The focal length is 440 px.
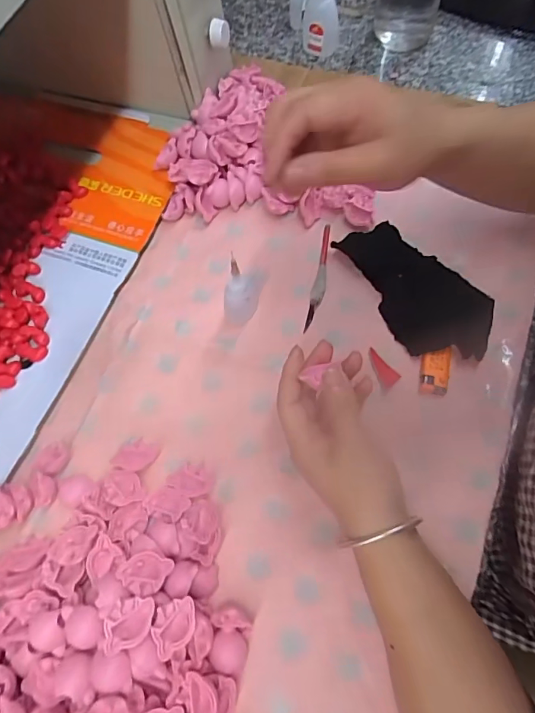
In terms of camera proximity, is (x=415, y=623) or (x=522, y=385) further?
(x=522, y=385)

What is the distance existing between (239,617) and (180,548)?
2.55 inches

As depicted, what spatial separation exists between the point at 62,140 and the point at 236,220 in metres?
0.237

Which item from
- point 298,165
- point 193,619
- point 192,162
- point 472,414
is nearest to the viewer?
point 298,165

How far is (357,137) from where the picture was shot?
0.263m

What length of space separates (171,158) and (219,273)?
0.444ft

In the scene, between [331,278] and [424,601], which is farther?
[331,278]

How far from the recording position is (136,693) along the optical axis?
0.967 ft

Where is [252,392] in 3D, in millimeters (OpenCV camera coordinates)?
(-13, 32, 396)

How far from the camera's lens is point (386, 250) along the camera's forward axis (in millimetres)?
439

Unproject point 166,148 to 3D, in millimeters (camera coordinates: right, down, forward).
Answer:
(-107, -219, 469)

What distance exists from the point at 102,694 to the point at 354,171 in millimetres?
362

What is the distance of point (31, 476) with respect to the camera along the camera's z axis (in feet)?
1.258

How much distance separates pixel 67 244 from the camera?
0.462 m

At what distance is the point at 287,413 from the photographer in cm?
31.2

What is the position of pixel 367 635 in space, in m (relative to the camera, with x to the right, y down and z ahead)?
(0.072, 0.202, 0.321)

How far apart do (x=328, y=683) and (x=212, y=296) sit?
329mm

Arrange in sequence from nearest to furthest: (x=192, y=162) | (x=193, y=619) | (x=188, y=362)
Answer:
(x=193, y=619)
(x=188, y=362)
(x=192, y=162)

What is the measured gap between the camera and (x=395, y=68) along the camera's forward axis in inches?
21.01

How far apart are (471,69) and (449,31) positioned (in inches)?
2.86

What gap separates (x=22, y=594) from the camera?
0.333m

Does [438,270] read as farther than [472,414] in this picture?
Yes

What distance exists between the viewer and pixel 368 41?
555 millimetres
